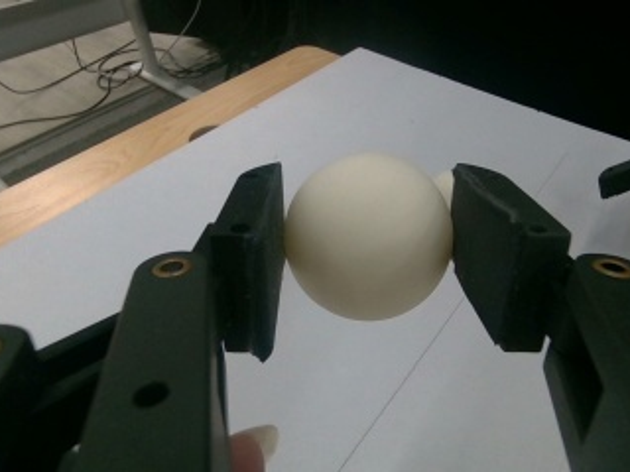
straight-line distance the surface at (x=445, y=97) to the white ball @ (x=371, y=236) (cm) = 44.7
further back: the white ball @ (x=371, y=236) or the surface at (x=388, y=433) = surface at (x=388, y=433)
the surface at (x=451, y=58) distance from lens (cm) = 127.5
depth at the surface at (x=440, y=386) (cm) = 25.3
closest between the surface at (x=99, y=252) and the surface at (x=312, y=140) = surface at (x=99, y=252)
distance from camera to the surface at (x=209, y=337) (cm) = 6.3
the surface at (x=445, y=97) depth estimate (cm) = 49.2
